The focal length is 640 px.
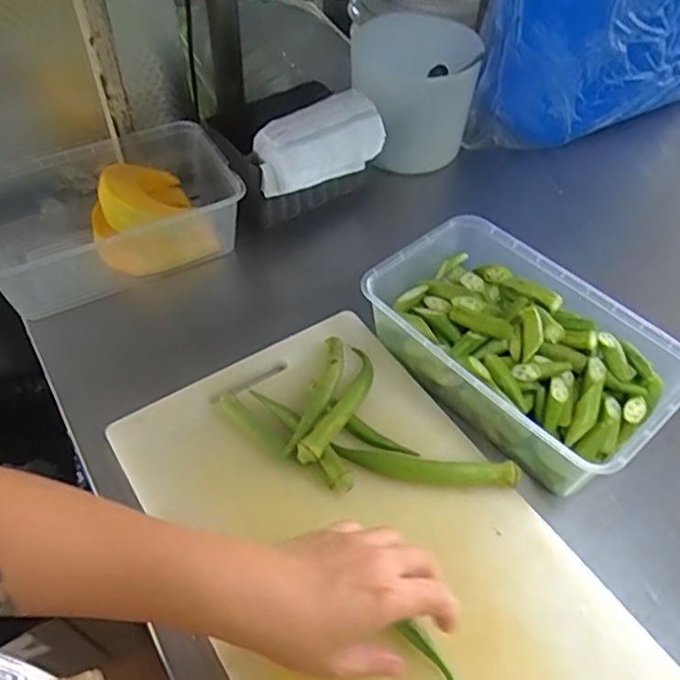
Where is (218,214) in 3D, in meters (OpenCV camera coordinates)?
(-0.118, -0.121, 0.622)

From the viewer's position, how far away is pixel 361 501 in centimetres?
48.5

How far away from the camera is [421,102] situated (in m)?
0.721

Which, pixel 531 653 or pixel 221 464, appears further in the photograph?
pixel 221 464

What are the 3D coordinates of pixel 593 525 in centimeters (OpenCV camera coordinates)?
(19.7, 14.4, 49.9)

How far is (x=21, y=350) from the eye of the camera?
869 mm

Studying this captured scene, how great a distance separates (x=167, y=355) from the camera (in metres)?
0.732

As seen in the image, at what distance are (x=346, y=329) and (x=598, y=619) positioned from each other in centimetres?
30.4

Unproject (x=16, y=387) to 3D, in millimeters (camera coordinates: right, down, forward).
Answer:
(-451, 66, 896)

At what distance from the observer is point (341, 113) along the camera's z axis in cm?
65.2

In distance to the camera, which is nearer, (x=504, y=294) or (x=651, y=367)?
(x=651, y=367)

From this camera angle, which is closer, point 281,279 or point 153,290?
point 153,290

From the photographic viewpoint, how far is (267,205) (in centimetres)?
67.1

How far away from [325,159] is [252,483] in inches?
13.03

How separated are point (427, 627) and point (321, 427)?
16.0cm

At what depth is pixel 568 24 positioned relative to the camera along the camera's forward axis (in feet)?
2.345

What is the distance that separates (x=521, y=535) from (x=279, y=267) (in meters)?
0.395

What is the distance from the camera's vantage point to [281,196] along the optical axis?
0.681m

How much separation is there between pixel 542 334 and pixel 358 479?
0.193 m

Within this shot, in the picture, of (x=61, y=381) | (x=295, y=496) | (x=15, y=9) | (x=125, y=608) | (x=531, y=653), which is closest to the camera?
(x=125, y=608)

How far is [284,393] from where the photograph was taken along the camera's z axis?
55.8cm

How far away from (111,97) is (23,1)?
0.105 meters

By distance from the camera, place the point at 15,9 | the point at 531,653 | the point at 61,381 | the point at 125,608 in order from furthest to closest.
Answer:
the point at 61,381 > the point at 15,9 > the point at 531,653 > the point at 125,608
